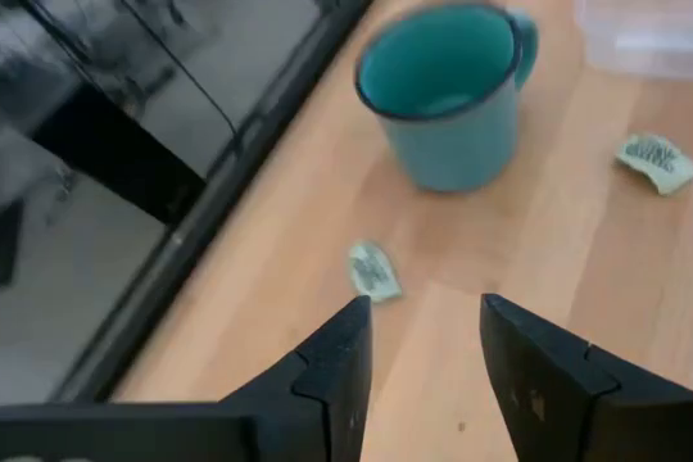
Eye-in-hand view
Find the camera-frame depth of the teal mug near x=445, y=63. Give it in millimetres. Maybe 331mm.
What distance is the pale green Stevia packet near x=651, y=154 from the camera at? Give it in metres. Estimated at 0.288m.
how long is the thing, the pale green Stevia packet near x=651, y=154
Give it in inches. close to 1.9in
